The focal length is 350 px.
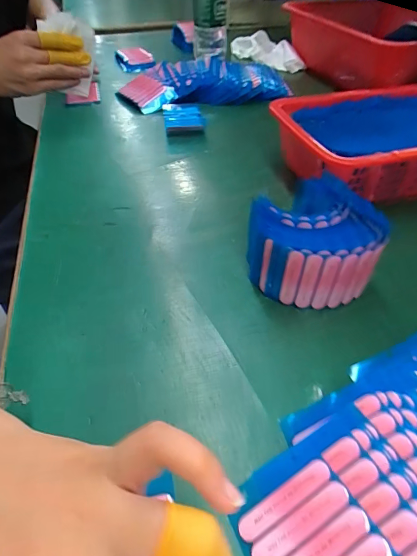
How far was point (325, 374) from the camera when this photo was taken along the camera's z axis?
8.88 inches

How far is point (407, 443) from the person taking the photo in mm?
164

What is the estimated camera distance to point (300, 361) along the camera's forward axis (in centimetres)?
23.3

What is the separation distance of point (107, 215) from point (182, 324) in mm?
159

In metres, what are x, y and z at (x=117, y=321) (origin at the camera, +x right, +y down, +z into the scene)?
(-0.067, 0.032, 0.255)

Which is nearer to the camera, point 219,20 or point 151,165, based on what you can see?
point 151,165

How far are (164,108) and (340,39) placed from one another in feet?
1.254

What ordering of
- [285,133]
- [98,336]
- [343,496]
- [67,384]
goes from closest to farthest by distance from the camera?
[343,496]
[67,384]
[98,336]
[285,133]

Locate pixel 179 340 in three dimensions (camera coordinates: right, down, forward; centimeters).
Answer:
(-2.0, 4.3, 24.0)

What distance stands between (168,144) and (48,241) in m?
0.218

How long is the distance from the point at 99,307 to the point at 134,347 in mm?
49

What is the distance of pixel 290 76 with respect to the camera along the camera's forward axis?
0.697 meters

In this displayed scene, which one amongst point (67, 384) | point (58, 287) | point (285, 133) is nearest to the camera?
point (67, 384)

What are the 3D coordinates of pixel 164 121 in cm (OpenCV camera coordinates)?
(-6.5, -23.0, 51.1)

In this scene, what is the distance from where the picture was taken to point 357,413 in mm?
183

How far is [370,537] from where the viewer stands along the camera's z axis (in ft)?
0.482

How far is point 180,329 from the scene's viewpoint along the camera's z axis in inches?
9.72

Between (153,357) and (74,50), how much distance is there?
52.1 centimetres

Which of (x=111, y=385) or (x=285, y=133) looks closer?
(x=111, y=385)

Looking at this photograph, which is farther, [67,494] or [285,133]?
[285,133]

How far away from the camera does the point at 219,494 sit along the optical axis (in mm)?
124

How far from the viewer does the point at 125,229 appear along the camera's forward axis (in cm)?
33.3

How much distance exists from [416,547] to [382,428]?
47 mm
